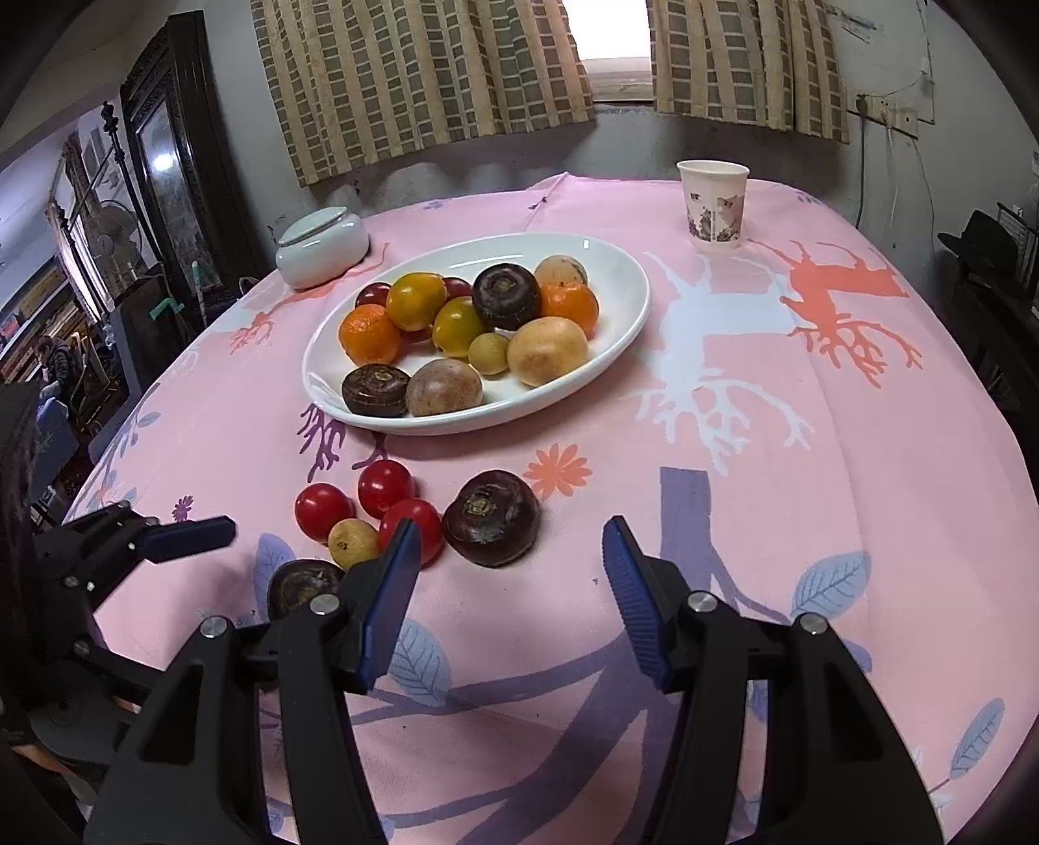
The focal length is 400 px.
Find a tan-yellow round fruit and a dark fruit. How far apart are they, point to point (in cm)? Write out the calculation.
Tan-yellow round fruit: at (550, 347), depth ≈ 20.1 cm
Dark fruit: at (492, 520), depth ≈ 15.9 cm
Offset across the image ≈ 8.3 cm
Depth offset = 20.1 - 15.9 = 4.2 cm
Total distance = √(offset across the image² + depth offset²) = √(8.3² + 4.2²) = 9.3 cm
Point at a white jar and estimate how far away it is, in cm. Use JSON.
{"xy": [323, 244], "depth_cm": 43.3}
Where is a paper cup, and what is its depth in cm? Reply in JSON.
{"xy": [712, 186], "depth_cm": 27.5}
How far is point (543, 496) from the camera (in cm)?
18.3
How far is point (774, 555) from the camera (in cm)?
13.4
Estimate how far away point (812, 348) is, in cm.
20.0
